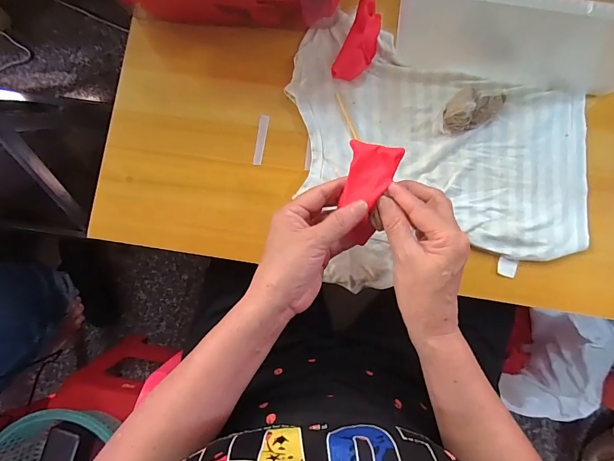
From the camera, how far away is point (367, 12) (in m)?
0.381

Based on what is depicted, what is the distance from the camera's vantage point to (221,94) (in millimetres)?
438

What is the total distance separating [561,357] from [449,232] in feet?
2.046

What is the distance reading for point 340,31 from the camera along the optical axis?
16.48 inches

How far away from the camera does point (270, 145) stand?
416 mm

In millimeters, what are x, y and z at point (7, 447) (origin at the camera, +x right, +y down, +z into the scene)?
(-453, 328, 538)

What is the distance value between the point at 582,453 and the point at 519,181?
80.0 centimetres

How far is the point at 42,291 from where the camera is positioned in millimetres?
579

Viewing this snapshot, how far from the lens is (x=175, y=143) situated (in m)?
0.425

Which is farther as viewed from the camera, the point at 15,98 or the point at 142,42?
the point at 15,98

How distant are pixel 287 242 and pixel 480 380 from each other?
8.03 inches

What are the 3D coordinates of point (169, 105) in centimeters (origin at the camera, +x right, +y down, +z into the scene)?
(-17.0, -15.4, 43.7)

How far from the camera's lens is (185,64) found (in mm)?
446

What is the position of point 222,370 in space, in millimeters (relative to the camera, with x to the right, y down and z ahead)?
(-70, 116, 295)

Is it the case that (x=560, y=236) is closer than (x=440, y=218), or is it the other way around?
(x=440, y=218)

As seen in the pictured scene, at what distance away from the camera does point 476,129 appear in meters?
0.405

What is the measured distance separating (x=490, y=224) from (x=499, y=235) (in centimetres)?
1.6

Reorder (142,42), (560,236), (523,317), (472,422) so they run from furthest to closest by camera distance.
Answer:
(523,317) > (142,42) > (560,236) > (472,422)

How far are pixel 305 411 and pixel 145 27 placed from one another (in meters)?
0.481

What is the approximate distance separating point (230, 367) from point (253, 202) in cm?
18.2

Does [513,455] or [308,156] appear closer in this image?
[513,455]

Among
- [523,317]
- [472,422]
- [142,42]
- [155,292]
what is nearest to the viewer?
[472,422]

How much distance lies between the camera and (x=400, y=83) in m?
0.414
